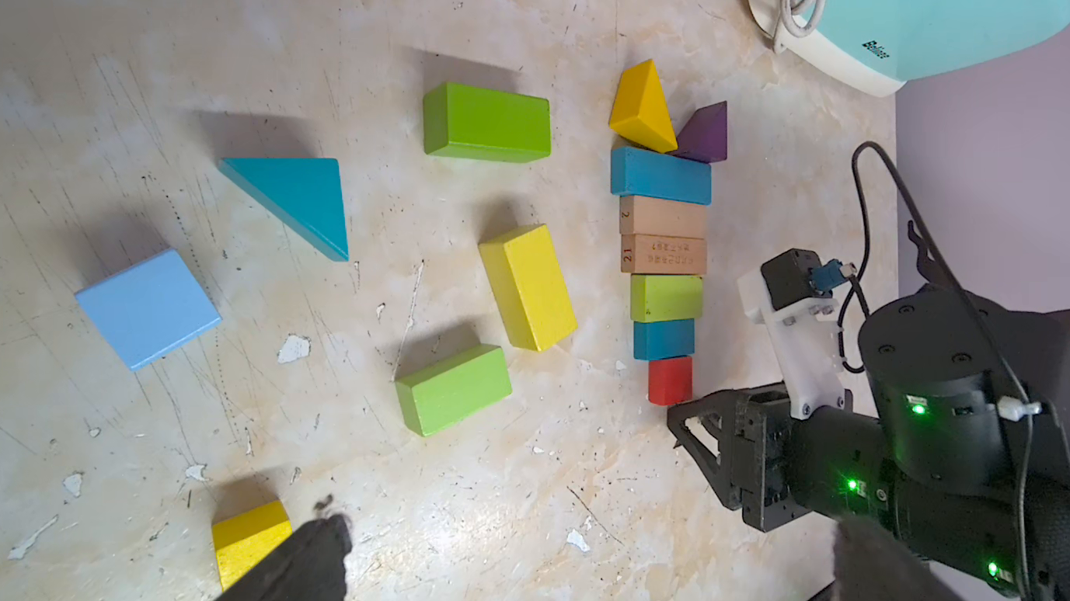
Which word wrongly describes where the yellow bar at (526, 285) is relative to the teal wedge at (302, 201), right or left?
left

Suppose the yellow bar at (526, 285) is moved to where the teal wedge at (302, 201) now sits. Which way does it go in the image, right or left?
left

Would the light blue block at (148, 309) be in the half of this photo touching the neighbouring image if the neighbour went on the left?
yes

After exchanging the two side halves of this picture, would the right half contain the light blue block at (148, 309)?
yes

